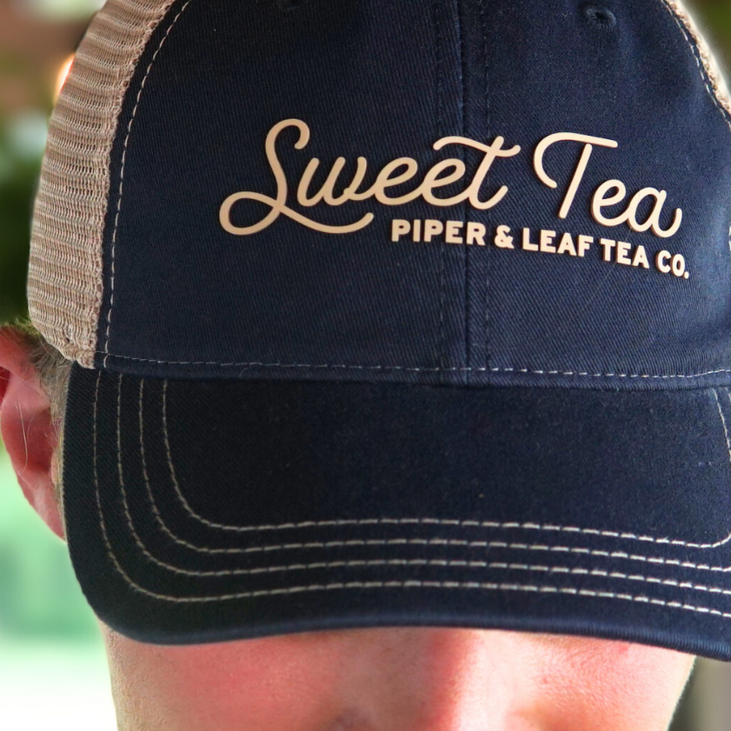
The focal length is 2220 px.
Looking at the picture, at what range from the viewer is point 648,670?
90 cm

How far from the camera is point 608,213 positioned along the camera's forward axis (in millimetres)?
890

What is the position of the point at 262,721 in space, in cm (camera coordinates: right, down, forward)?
(-4, 14, 88)

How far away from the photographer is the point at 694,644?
844 mm

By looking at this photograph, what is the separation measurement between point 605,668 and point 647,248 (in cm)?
17

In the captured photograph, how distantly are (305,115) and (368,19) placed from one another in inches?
2.0

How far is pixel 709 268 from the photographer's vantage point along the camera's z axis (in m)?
0.93

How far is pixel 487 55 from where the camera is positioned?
889mm

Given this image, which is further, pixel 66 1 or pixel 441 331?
pixel 66 1

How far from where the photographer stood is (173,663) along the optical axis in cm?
89

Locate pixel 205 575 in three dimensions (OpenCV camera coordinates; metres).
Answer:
(-0.06, 0.08, 0.85)

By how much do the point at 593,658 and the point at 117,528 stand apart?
0.20 meters

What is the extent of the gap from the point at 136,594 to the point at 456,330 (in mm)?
162

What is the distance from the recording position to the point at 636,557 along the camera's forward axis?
0.85m

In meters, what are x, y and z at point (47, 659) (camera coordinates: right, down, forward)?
(-1.02, 0.95, 7.22)

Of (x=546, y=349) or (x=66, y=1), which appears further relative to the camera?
(x=66, y=1)

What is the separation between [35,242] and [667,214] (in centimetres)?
29

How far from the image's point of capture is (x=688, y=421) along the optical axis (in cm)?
90

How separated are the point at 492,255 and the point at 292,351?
9 cm

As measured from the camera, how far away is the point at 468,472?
86 cm

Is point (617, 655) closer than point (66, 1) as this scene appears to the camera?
Yes
